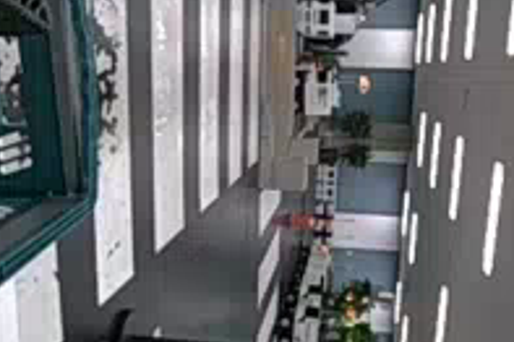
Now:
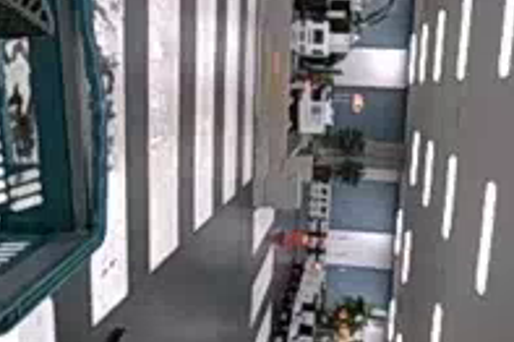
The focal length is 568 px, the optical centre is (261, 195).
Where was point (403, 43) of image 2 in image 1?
[410, 23]
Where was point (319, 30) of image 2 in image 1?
[325, 10]
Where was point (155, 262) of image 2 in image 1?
[161, 243]
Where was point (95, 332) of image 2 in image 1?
[101, 312]
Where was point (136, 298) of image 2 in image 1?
[143, 279]
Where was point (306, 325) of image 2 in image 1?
[313, 307]
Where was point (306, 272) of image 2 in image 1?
[313, 255]
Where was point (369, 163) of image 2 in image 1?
[375, 145]
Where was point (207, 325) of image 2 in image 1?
[213, 306]
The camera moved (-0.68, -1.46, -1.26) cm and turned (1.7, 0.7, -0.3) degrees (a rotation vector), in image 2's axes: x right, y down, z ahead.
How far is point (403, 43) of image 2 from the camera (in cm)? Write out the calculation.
In image 1: (410, 23)
Lens distortion: small
With the camera's turn undone = (410, 23) rotated by (-1.7, -0.7, 0.3) degrees = (402, 42)
Parallax in x = 402 - 403 = -1 px, too small to triangulate
Depth by eye ≈ 1292.9 cm
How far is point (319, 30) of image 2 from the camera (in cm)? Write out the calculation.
In image 1: (325, 10)
Lens distortion: small
With the camera's turn undone = (325, 10) rotated by (-1.7, -0.7, 0.3) degrees = (318, 29)
Parallax in x = 318 - 319 = -1 px, too small to triangulate
Depth by eye ≈ 869.9 cm
